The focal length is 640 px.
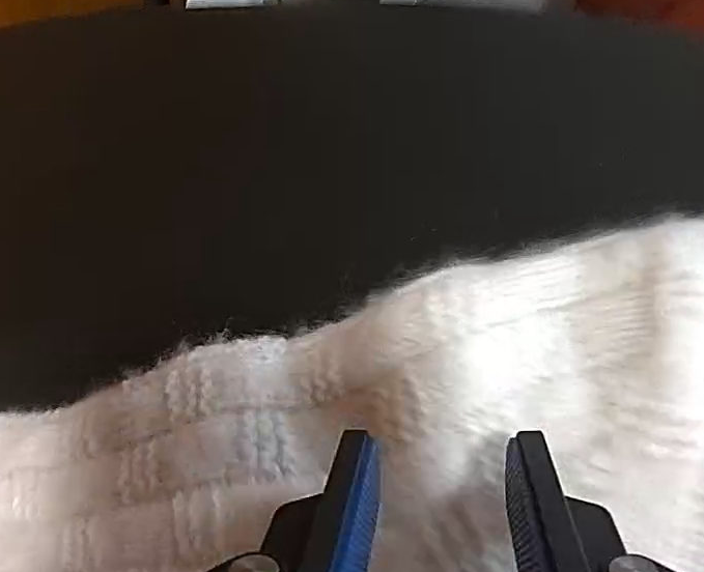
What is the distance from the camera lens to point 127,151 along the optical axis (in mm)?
251

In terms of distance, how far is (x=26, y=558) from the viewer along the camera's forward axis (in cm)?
13.5

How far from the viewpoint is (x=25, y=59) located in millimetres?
356

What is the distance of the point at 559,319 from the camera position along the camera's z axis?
132 millimetres

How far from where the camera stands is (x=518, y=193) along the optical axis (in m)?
0.190

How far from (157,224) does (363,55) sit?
0.113 m

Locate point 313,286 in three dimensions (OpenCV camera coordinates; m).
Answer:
(-0.011, 0.000, 0.183)

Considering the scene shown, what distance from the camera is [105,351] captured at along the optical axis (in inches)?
7.26

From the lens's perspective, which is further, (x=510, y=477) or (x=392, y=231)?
(x=392, y=231)

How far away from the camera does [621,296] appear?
0.132 metres

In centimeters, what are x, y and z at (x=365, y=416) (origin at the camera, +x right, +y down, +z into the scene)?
(0.3, 2.8, 13.3)

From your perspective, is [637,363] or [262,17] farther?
[262,17]

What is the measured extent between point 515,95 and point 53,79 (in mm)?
258

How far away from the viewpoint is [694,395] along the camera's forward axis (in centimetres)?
11.7

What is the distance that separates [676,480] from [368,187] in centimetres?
13.3

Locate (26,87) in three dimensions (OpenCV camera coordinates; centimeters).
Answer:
(-19.5, -11.3, 32.7)

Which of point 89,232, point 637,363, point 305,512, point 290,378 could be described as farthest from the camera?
point 89,232

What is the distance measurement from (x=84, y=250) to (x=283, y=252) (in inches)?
3.17

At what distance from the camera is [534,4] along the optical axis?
2.116ft

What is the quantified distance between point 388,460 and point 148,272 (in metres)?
0.114

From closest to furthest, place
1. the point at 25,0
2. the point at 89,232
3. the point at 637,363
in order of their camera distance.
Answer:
the point at 637,363 < the point at 89,232 < the point at 25,0

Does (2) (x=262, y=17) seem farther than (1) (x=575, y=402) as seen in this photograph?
Yes
